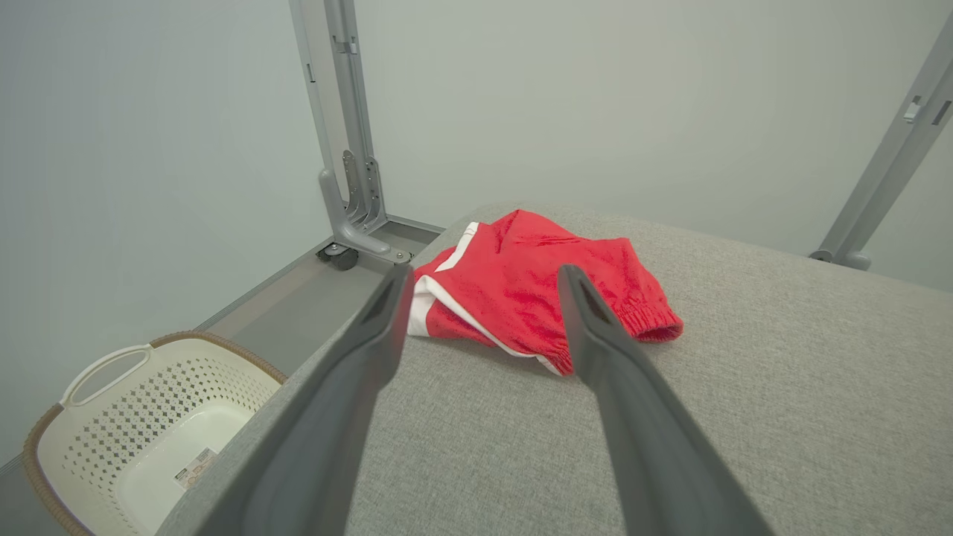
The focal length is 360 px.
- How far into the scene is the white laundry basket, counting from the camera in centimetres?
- Maybe 48.4 cm.
